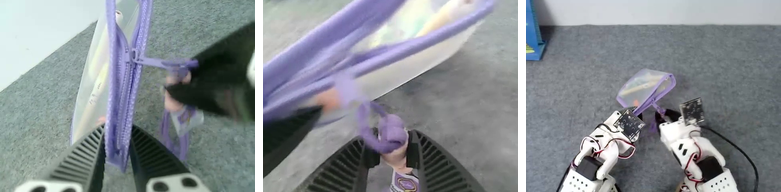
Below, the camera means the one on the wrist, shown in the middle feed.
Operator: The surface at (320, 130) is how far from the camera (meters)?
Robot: around 0.277 meters
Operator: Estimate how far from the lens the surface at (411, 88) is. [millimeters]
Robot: around 289 millimeters
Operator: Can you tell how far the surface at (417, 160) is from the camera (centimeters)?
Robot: around 11.4 centimeters
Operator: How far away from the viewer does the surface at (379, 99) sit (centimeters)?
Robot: around 28.7 centimeters
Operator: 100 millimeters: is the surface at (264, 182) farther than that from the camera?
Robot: yep
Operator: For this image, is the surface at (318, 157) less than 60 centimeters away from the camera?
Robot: yep
